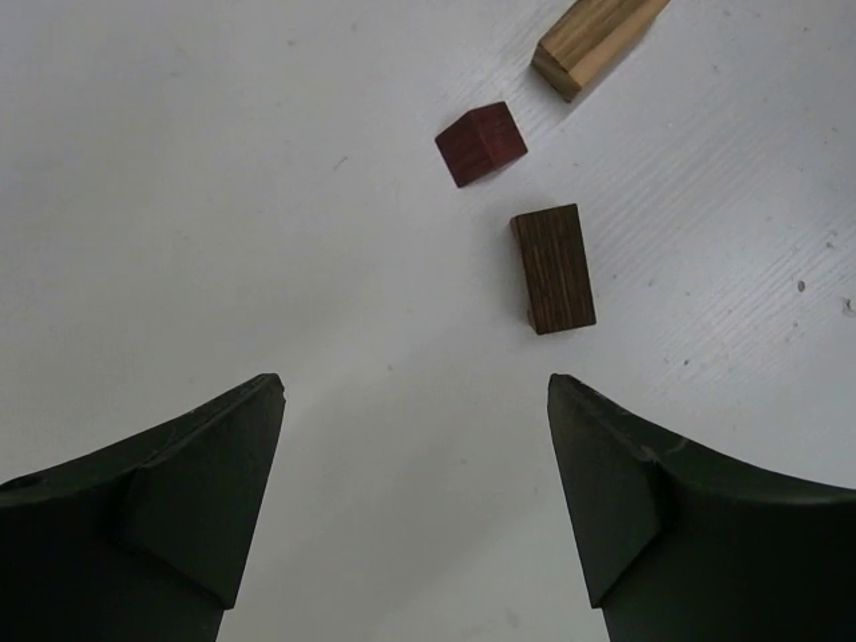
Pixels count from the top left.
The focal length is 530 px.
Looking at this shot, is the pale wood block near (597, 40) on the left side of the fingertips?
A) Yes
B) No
B) No
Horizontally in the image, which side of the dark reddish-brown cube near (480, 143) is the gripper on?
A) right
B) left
B) left
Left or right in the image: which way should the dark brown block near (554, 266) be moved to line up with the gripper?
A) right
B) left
B) left
